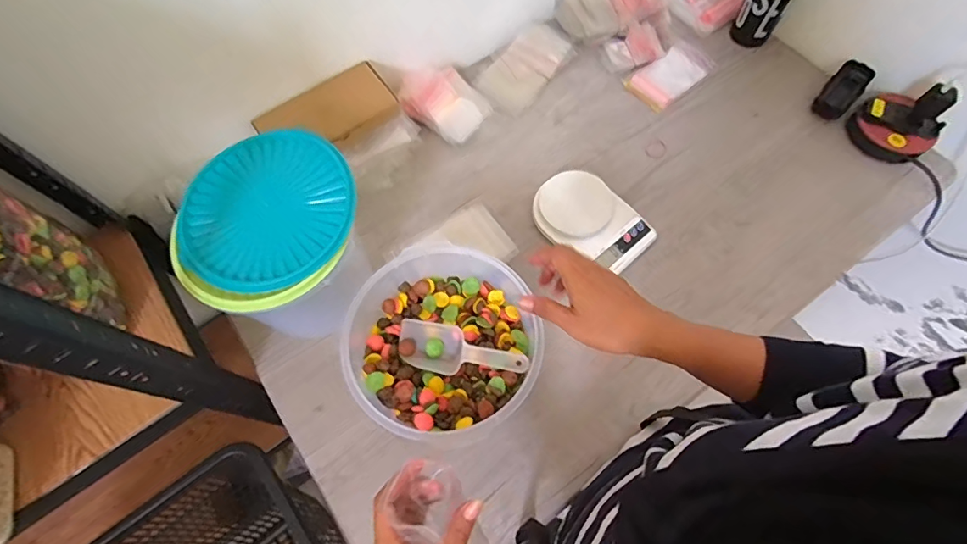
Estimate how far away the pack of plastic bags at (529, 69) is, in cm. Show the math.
Edge pixels: (562, 35), (493, 105)
True size ≈ 17.9 cm
Apparent size = √((562 − 493)² + (105 − 35)²) = 98 px
Focal length ≈ 480 px
Depth = focal length × true size ÷ apparent size = 480 × 17.9 ÷ 98 = 87.7 cm
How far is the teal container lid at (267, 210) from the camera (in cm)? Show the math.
Edge pixels: (178, 209), (356, 208)
True size ≈ 21.0 cm
Apparent size = √((356 − 178)² + (209 − 208)²) = 178 px
Depth = focal length × true size ÷ apparent size = 480 × 21.0 ÷ 178 = 56.6 cm
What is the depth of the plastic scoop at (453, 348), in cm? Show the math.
Edge pixels: (399, 341), (531, 363)
True size ≈ 15.2 cm
Apparent size = √((531 − 399)² + (363 − 341)²) = 134 px
Depth = focal length × true size ÷ apparent size = 480 × 15.2 ÷ 134 = 54.4 cm
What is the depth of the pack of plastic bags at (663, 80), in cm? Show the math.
Edge pixels: (639, 98), (701, 51)
True size ≈ 14.2 cm
Apparent size = √((701 − 639)² + (98 − 51)²) = 78 px
Depth = focal length × true size ÷ apparent size = 480 × 14.2 ÷ 78 = 87.4 cm
